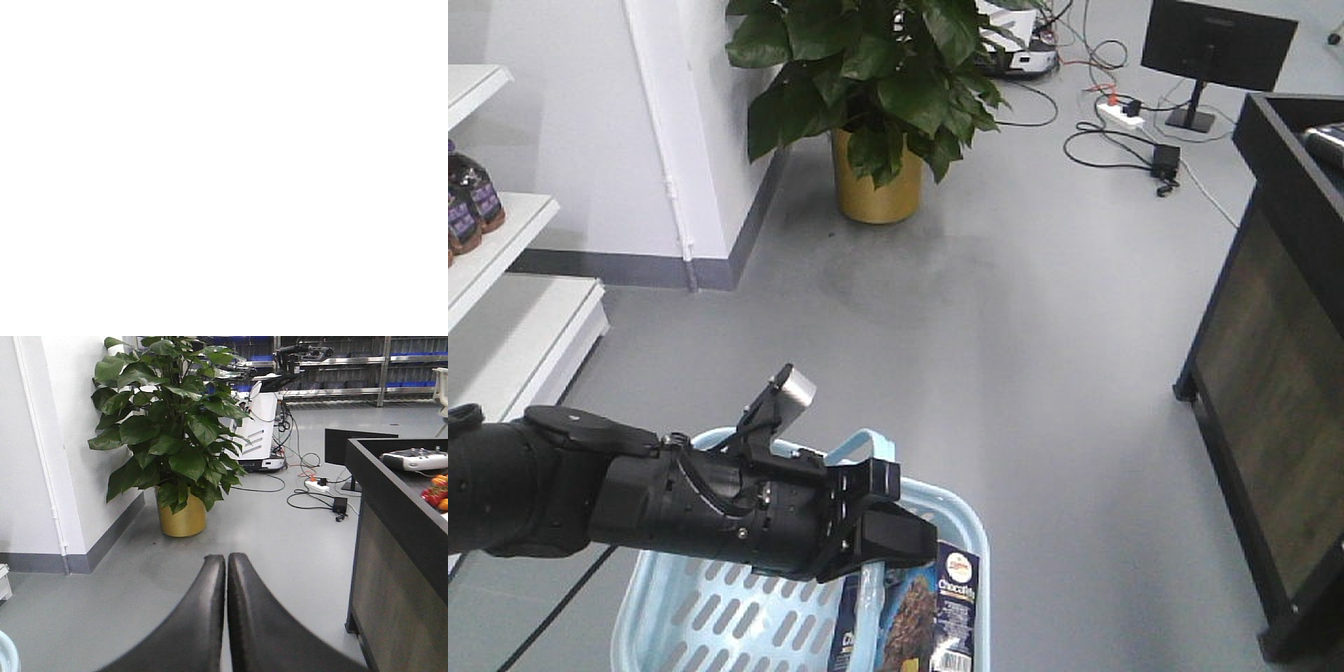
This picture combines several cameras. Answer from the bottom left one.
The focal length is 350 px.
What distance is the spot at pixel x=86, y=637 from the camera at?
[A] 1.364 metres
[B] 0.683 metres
A

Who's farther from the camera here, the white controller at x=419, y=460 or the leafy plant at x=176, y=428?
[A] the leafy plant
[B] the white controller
A

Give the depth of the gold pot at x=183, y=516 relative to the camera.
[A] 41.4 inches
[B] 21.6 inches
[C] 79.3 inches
C

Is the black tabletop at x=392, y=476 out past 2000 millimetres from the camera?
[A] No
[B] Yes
A

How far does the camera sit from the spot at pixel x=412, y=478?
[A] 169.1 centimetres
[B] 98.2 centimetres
B

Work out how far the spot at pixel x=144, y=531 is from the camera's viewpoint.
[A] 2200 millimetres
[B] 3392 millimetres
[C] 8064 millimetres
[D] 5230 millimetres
A

